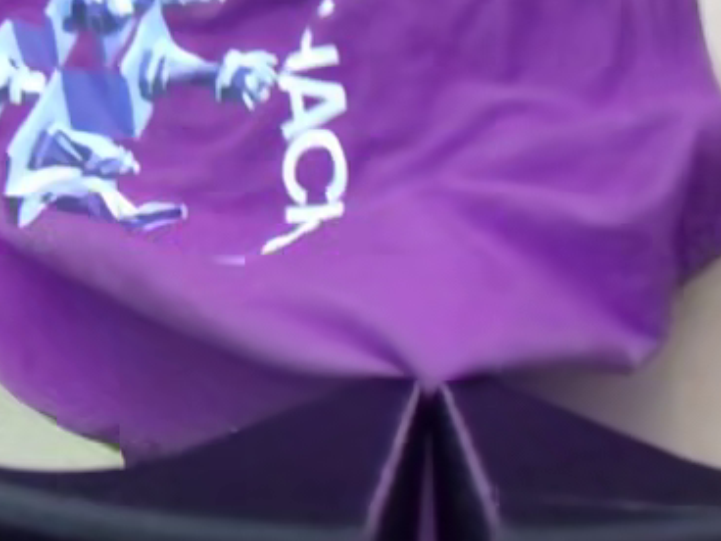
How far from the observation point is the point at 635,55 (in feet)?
0.60

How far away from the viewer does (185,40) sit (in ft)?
0.90

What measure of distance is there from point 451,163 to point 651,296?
0.254ft

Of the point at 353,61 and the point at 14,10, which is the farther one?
the point at 14,10

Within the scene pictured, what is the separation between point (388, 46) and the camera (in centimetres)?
21.9

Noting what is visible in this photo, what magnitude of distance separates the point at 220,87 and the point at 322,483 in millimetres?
235

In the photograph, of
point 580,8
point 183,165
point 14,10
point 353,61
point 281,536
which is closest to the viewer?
point 281,536

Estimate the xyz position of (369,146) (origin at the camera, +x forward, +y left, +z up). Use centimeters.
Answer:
(22.3, -0.3, 4.1)

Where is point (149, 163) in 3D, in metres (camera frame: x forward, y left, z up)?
(0.280, 0.092, 0.044)

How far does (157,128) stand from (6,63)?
0.495 ft

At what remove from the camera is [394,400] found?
3.18 inches

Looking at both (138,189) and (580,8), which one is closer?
(580,8)

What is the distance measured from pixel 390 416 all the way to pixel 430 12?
6.76 inches

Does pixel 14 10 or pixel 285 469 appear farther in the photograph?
pixel 14 10

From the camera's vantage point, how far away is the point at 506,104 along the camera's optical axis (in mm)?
198

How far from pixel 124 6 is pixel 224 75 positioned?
85 mm

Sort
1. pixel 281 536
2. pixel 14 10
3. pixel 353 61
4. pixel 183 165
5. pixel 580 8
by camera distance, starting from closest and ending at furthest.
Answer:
pixel 281 536
pixel 580 8
pixel 353 61
pixel 183 165
pixel 14 10

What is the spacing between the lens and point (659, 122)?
16.5cm

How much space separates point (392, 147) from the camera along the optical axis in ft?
0.72

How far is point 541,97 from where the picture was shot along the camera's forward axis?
0.635 ft

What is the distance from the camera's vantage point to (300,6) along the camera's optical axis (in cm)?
24.5

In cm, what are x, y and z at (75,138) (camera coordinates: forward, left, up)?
(30.9, 14.3, 6.2)

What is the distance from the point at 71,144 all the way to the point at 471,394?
28.8 cm
